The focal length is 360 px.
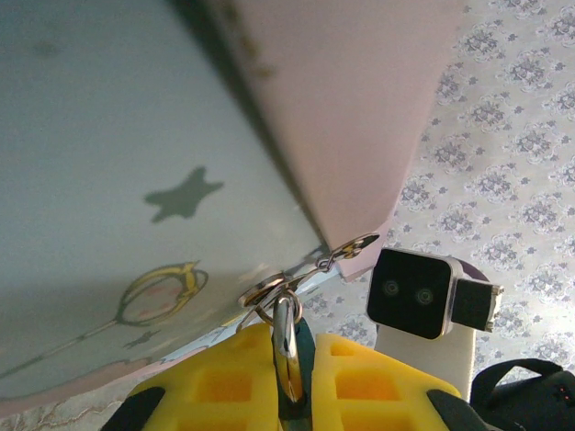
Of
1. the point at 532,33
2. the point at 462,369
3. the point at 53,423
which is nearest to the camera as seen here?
the point at 53,423

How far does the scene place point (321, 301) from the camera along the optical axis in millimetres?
651

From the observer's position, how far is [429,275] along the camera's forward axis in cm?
18.2

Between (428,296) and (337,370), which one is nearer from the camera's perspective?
(337,370)

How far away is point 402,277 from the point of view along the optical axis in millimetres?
189

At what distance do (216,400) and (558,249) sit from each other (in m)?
0.692

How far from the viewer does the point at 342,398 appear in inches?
2.40

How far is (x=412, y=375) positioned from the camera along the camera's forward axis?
0.067 meters

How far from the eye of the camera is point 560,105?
57.0 cm

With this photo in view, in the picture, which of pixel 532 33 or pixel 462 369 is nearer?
pixel 462 369

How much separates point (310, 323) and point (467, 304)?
0.501 metres

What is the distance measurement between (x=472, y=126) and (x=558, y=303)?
32.8cm

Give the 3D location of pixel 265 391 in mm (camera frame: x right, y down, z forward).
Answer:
(-4, 31, 63)

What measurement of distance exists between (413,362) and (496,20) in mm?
618

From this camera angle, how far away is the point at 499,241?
598 mm

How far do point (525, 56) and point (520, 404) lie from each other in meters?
0.577

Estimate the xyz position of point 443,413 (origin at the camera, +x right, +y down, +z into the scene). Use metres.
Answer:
(0.024, 0.031, 0.056)

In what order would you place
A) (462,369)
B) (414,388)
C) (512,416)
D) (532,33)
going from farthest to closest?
(532,33)
(512,416)
(462,369)
(414,388)

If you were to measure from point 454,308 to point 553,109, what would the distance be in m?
0.563

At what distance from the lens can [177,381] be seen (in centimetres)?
6.6

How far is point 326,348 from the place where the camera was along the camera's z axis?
0.079m

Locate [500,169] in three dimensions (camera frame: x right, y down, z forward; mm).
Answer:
(353, -76, 591)

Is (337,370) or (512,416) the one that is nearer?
(337,370)
